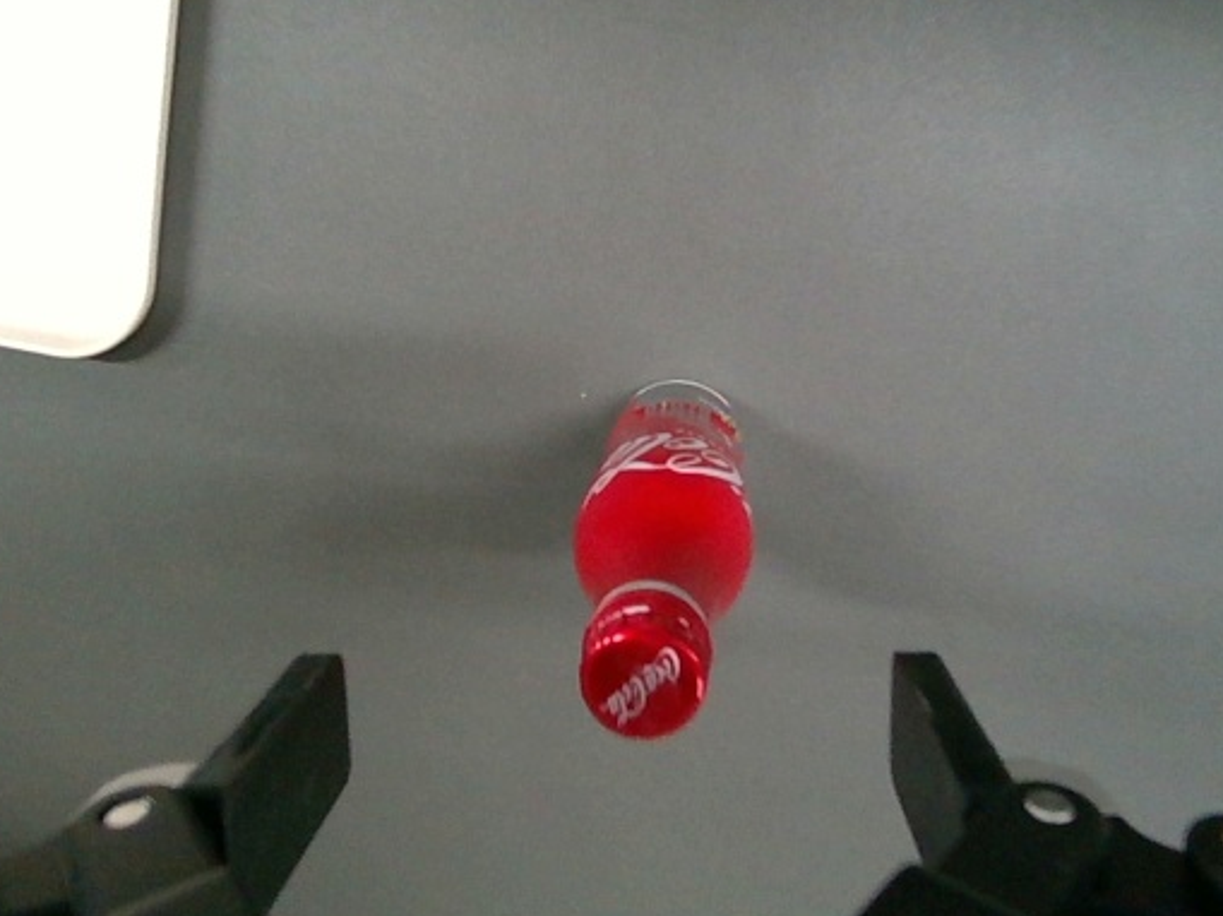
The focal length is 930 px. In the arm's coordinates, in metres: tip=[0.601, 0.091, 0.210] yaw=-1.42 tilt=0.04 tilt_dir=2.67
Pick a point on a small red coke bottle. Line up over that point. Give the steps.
Small red coke bottle: at (666, 544)
Spot straight below the gripper: (626, 574)
Offset right in the image ≈ 0.007 m
Offset up in the image ≈ -0.005 m (measured in the arm's xy plane; from this camera angle, the point appears above the landing spot)
Image right, in the arm's axes = (cos(yaw), sin(yaw)) = (cos(-1.42), sin(-1.42)) = (0.150, -0.989)
Image up, in the arm's axes = (-sin(yaw), cos(yaw)) = (0.989, 0.150)
Move = offset right · image right + offset up · image up = 0.007 · (0.150, -0.989) + (-0.005) · (0.989, 0.150) = (-0.004, -0.008) m
New position = tip + move = (0.601, 0.091) + (-0.004, -0.008) = (0.597, 0.083) m
Distance to move = √((-0.004)² + (-0.008)²) = 0.009 m
Already lined up (within 0.02 m)? 0.009 < 0.02, so yes
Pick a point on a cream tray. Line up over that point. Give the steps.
Cream tray: at (32, 63)
Spot straight below the gripper: (626, 574)
Offset right in the image ≈ -0.234 m
Offset up in the image ≈ 0.136 m
Image right, in the arm's axes = (cos(yaw), sin(yaw)) = (cos(-1.42), sin(-1.42)) = (0.150, -0.989)
Image up, in the arm's axes = (-sin(yaw), cos(yaw)) = (0.989, 0.150)
Move = offset right · image right + offset up · image up = -0.234 · (0.150, -0.989) + 0.136 · (0.989, 0.150) = (0.099, 0.252) m
New position = tip + move = (0.601, 0.091) + (0.099, 0.252) = (0.700, 0.343) m
Distance to move = √(0.099² + 0.252²) = 0.271 m
Already lined up (within 0.02 m)? 0.271 ≥ 0.02, so no
